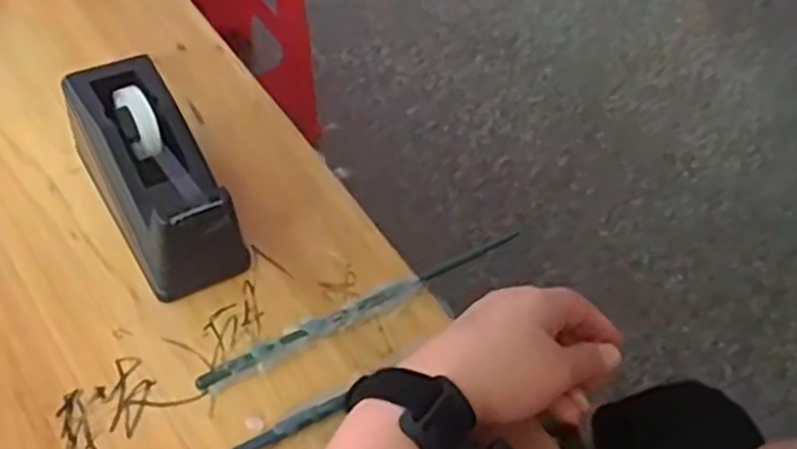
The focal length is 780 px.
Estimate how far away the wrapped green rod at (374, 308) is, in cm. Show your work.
Endpoints: (197, 385), (517, 235)
True size ≈ 21.5 cm
Size in the image = √((517 - 197)² + (385 - 235)²) = 353 px
Distance = focal length · true size / size in the image = 780 · 21.5 / 353 = 47.5 cm
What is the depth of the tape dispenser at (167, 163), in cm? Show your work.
Endpoints: (95, 67), (214, 284)
True size ≈ 15.3 cm
Size in the image = √((214 - 95)² + (284 - 67)²) = 247 px
Distance = focal length · true size / size in the image = 780 · 15.3 / 247 = 48.3 cm
